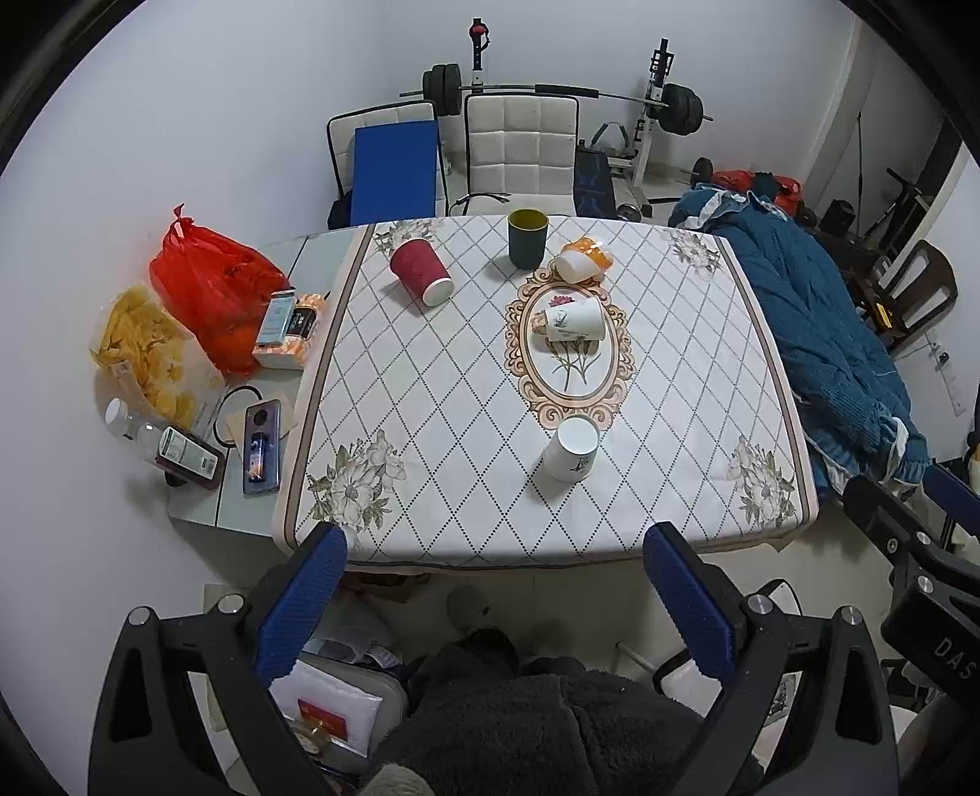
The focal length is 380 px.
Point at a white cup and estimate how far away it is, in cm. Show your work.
Position in the image: (571, 449)
Edge pixels: (552, 436), (594, 462)
Apparent size = √((594 - 552)² + (462 - 436)²) = 49 px
True size ≈ 6.3 cm
Depth = focal length × true size / apparent size = 380 × 6.3 / 49 = 48.9 cm
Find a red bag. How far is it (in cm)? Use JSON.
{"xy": [209, 282], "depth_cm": 49.6}
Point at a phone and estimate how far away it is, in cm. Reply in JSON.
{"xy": [262, 447], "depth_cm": 53.4}
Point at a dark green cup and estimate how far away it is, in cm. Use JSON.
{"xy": [527, 237], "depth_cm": 61.6}
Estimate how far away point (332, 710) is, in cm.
55.9
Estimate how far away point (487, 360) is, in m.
0.608
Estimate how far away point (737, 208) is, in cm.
138.6
